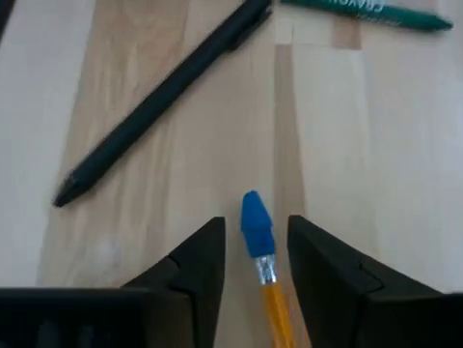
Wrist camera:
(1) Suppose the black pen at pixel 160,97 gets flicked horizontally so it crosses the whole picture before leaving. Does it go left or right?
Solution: Right.
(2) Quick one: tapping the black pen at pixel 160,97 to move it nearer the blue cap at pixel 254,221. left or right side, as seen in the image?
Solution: Left.
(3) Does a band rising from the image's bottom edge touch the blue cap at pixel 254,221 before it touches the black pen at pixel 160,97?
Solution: Yes.
